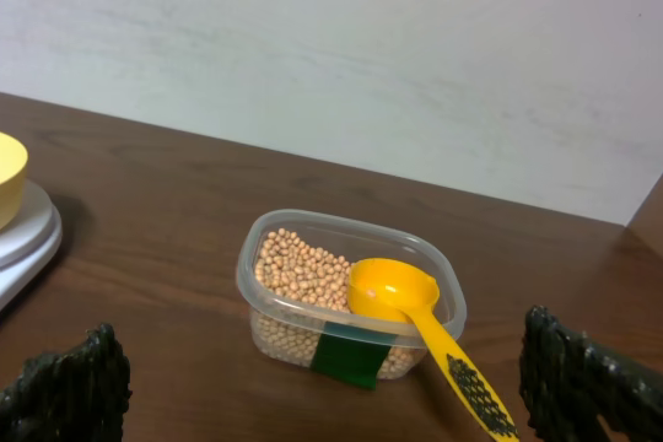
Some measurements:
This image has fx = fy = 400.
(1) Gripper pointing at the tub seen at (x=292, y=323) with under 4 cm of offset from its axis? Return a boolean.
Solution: false
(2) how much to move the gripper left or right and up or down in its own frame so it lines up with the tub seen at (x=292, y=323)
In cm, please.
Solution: left by 1.3, down by 8.7
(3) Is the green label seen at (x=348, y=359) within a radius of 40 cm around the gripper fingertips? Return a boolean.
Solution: true
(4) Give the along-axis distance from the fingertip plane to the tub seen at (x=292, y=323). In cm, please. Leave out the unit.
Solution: 12.2
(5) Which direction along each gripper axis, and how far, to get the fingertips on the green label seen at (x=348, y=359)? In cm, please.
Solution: right by 2.3, down by 12.7, forward by 13.4
